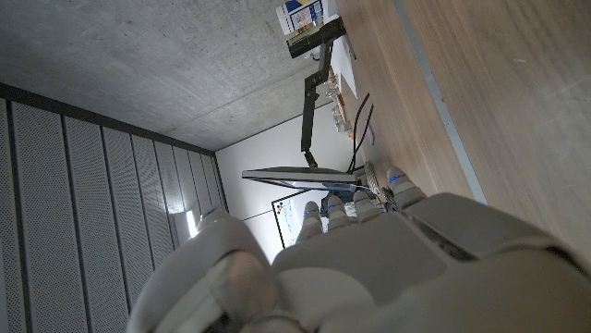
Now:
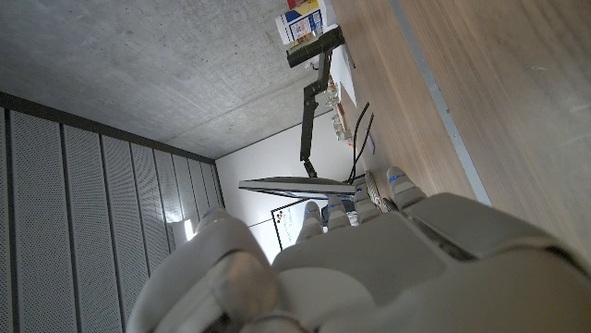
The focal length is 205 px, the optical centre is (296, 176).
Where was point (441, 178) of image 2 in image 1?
[438, 168]
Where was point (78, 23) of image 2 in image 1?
[77, 13]
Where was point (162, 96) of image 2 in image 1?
[162, 88]
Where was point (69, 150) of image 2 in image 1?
[71, 142]
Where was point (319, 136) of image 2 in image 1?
[319, 127]
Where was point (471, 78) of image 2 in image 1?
[463, 69]
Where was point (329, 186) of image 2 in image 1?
[329, 175]
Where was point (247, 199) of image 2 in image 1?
[249, 190]
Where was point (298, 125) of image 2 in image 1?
[299, 116]
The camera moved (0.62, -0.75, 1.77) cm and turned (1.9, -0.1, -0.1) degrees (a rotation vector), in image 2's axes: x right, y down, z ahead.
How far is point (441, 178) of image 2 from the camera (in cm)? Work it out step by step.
Match in image 1: (438, 168)
Lens distortion: small
Corrected for the turn = (438, 168) rotated by (-1.9, 0.1, 0.1) degrees = (438, 175)
Parallax in x = 438 − 441 = -3 px, too small to triangulate
Estimated depth ≈ 28.2 cm
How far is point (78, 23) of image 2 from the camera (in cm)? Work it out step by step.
Match in image 1: (77, 13)
Lens distortion: small, but non-square pixels can throw off triangulation
Estimated depth ≈ 85.0 cm
